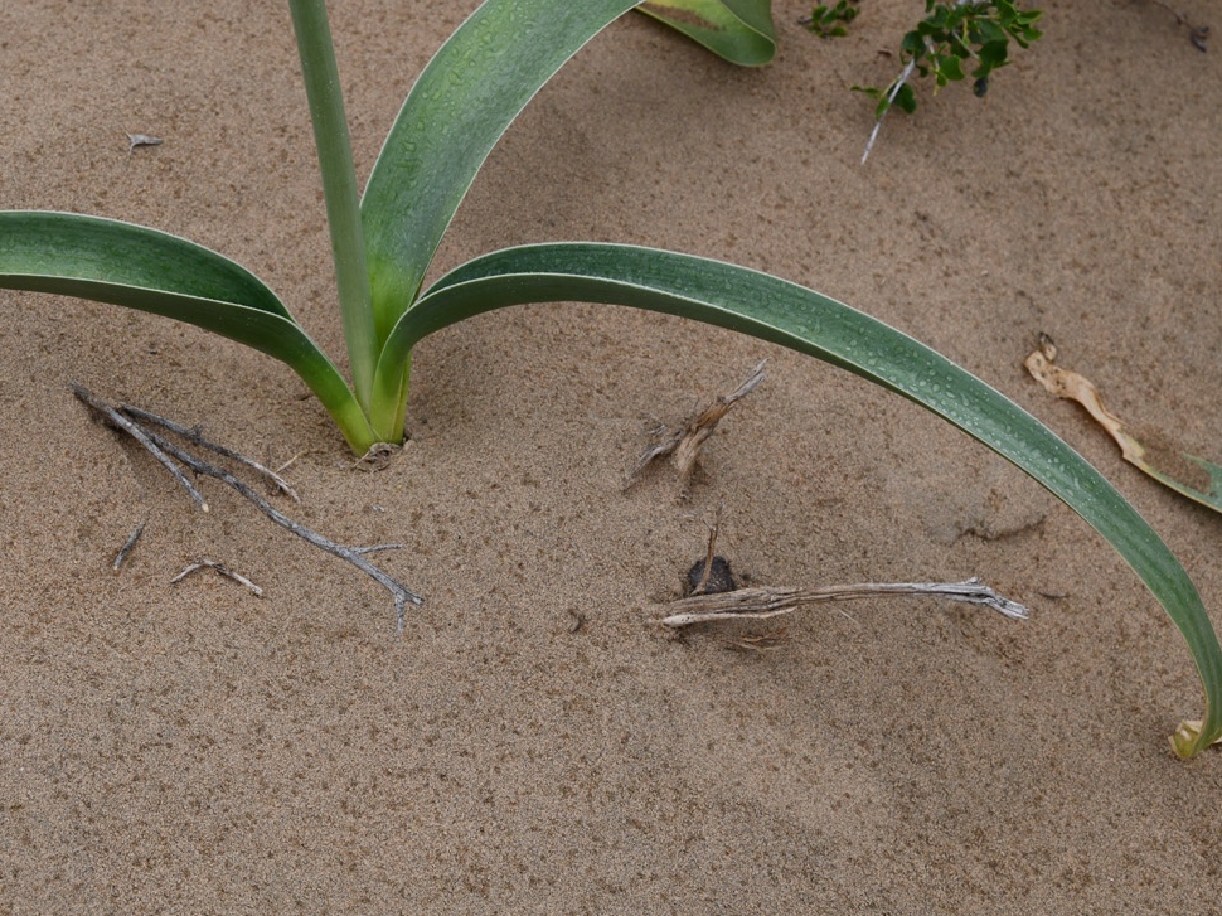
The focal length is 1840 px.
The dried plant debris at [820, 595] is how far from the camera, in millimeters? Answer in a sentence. The dried plant debris at [820, 595] lies at roughly 583 millimeters from the camera.
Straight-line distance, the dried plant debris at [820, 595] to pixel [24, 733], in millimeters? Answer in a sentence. From the dried plant debris at [820, 595] to pixel [24, 733] it is 253 millimeters.
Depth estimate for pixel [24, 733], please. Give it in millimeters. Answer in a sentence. Relative to the camera, pixel [24, 733] sits at a depth of 572 millimeters.
